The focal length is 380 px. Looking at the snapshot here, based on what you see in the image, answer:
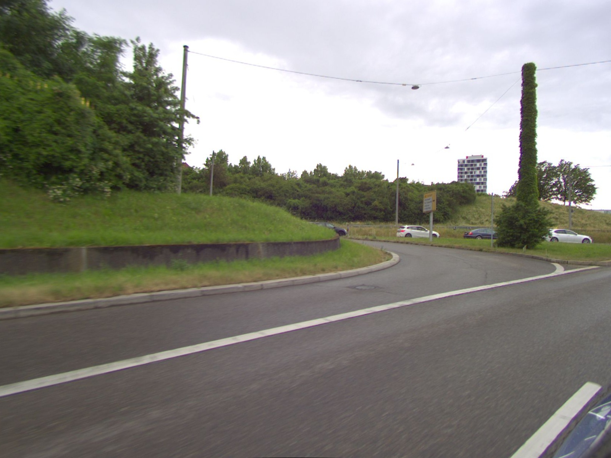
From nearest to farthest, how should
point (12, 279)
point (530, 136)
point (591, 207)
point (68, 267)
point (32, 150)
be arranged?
point (12, 279), point (68, 267), point (32, 150), point (530, 136), point (591, 207)

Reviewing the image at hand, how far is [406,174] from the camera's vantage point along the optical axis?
76.5 meters

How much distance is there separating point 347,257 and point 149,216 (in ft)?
22.8

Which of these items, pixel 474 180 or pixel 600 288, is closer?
pixel 600 288

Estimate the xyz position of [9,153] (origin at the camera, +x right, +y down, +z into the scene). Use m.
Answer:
(-8.65, -2.13, 10.82)

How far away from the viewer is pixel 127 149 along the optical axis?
45.5 ft

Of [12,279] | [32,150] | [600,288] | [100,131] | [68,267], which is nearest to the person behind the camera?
[12,279]

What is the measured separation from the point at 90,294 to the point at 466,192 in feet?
240

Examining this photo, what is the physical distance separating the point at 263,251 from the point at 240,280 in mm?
3033

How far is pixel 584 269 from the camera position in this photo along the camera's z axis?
14033 millimetres

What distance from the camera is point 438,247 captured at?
23.4 meters

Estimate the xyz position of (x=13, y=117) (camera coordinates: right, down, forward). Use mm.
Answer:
(-8509, -3135, 10811)

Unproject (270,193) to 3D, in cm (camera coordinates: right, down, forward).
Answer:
(-599, -575, 6419)

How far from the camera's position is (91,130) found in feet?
43.4

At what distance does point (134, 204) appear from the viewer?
12274 mm

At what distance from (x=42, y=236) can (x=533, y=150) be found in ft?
87.8

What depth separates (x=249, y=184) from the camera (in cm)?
6389

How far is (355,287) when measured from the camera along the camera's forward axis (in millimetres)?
9282

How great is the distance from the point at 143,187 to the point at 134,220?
3.12 metres

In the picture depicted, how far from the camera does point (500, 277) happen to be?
11652mm

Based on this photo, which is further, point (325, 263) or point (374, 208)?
point (374, 208)

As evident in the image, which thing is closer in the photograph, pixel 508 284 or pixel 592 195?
pixel 508 284

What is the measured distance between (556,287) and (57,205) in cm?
1352
